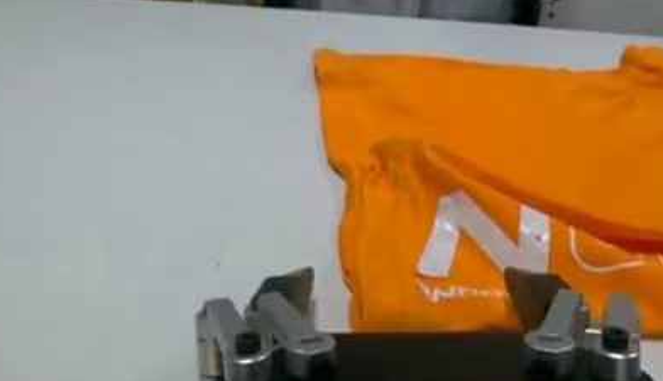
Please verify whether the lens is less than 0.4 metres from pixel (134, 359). Yes
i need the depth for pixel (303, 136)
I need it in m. Roughly 0.360 metres.
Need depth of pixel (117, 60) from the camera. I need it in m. It's roughly 0.439 metres from the lens.
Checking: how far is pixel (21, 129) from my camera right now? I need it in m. Roughly 0.341 metres from the viewpoint.
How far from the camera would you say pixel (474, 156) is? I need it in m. Around 0.350 metres.
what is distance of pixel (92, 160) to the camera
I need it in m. 0.318 metres.
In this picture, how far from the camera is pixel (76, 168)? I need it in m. It's about 0.311 metres away.
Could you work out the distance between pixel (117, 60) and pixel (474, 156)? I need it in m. Straight line: 0.282 metres.
